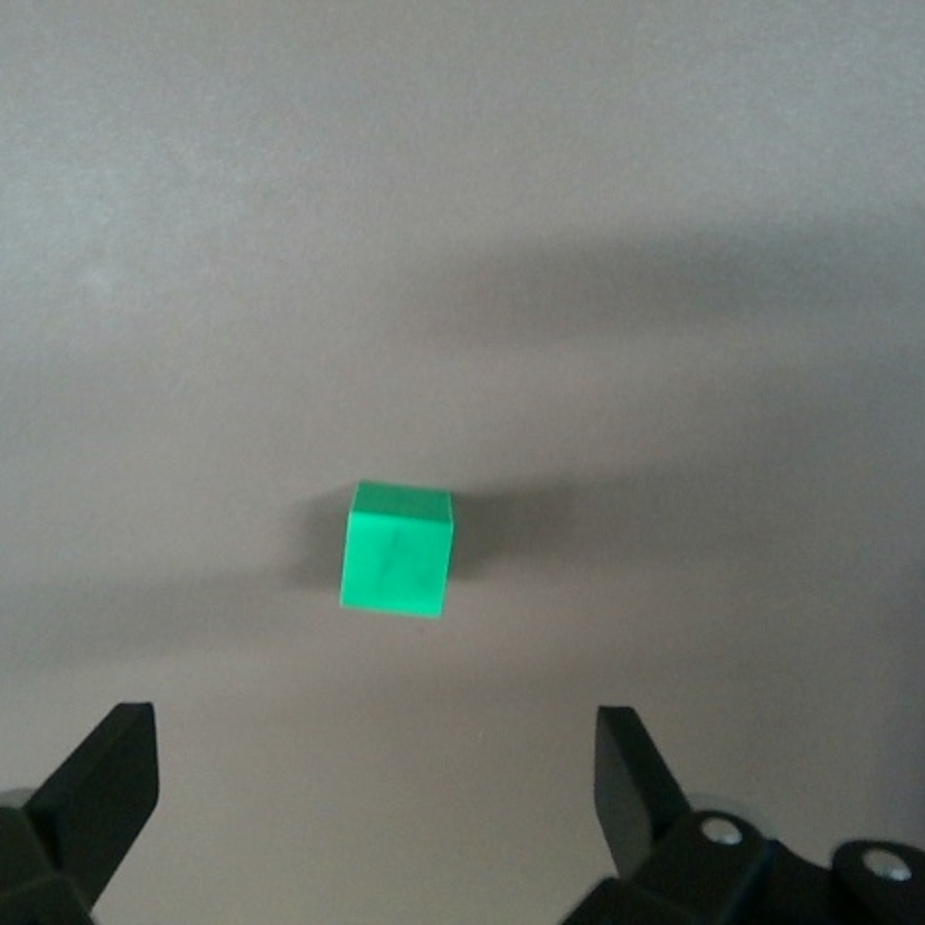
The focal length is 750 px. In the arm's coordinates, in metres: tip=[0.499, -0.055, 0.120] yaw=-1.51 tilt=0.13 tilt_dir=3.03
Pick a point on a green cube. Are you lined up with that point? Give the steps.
Green cube: pixel (399, 534)
Going straight down, the gripper lands at: (397, 607)
Error right in the image: about 0.002 m
Error up in the image: about 0.025 m
Image right, in the arm's axes = (cos(yaw), sin(yaw)) = (cos(-1.51), sin(-1.51)) = (0.061, -0.998)
Image up, in the arm's axes = (-sin(yaw), cos(yaw)) = (0.998, 0.061)
Move = error right * image right + error up * image up = 0.002 * (0.061, -0.998) + 0.025 * (0.998, 0.061) = (0.025, 0.000) m
New position = tip + move = (0.499, -0.055) + (0.025, 0.000) = (0.524, -0.055) m
Length of the move = sqrt(0.025^2 + 0.000^2) = 0.025 m
Lined up (within 0.02 m)? 0.025 >= 0.02, so no
